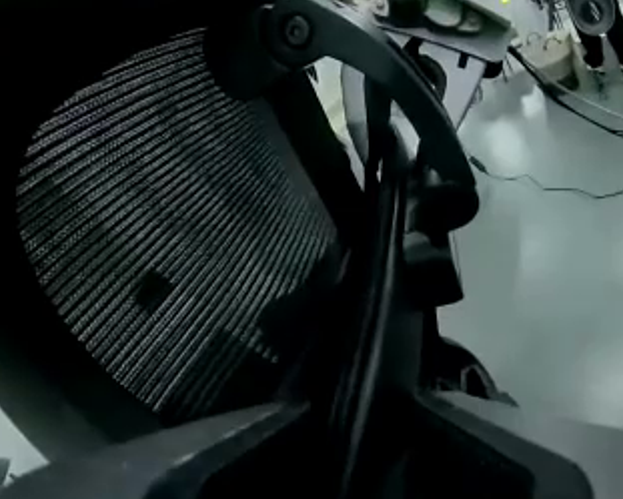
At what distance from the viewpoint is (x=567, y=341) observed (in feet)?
2.62

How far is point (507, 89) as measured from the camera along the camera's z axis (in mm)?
2259

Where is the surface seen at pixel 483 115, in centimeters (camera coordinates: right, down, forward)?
(150.3, -119.8, 225.1)

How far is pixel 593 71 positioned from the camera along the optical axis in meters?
1.47

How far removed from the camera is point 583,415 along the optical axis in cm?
62.2

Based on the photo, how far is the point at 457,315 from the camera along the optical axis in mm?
1211

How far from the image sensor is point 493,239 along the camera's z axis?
1.34 meters

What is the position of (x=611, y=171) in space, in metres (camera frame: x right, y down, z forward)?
(1.481, -0.382, 1.036)

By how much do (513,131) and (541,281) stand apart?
1387 mm

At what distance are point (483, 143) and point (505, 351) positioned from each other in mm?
1689

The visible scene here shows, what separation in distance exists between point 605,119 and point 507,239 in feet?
3.72

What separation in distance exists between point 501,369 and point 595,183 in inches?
41.76

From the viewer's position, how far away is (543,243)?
1.12m

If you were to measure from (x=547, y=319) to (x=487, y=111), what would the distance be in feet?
7.03

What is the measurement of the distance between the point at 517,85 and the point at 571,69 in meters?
0.66

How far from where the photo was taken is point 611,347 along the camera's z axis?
66.8 centimetres

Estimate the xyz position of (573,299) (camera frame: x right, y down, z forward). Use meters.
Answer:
(0.964, 0.202, 0.869)

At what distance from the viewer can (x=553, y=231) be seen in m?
1.11
